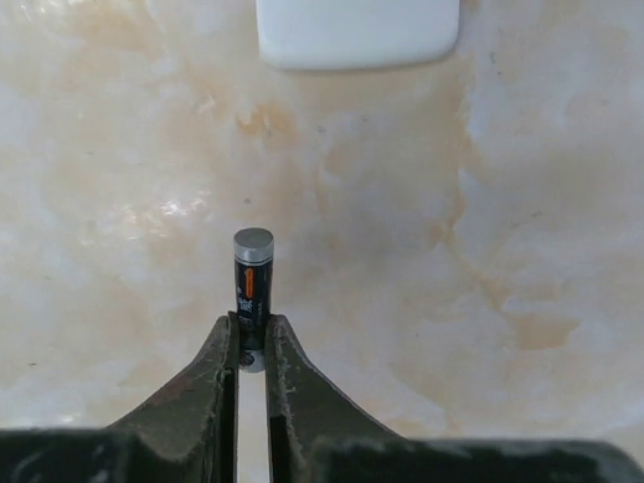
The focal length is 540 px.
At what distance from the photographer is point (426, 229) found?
0.544 ft

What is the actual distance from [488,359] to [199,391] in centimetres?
12.6

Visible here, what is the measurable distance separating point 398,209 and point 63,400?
0.139 m

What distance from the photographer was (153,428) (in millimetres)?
74

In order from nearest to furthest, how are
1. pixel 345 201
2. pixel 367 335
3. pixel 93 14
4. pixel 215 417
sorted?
1. pixel 215 417
2. pixel 93 14
3. pixel 345 201
4. pixel 367 335

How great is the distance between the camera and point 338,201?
16.0cm

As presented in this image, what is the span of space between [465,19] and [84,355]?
0.520 feet

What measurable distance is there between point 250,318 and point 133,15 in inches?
3.28

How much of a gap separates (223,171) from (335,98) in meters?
0.038

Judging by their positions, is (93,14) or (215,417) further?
(93,14)

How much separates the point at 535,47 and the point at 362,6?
46 millimetres

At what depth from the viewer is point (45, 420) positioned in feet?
0.631

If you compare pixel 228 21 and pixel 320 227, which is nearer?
pixel 228 21

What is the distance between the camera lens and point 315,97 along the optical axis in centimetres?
14.7

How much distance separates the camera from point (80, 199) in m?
0.155

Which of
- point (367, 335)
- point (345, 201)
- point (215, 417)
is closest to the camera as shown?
point (215, 417)

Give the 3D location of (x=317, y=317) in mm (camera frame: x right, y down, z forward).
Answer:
(-2, 25, 178)

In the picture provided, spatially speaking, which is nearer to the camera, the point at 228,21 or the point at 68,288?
the point at 228,21

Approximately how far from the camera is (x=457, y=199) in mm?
162

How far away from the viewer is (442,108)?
0.150 meters

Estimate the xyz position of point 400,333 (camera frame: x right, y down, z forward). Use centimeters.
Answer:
(2.6, 3.1, 18.2)

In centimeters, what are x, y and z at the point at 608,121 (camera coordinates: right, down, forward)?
(7.8, -3.3, 15.4)

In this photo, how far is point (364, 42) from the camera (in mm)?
140
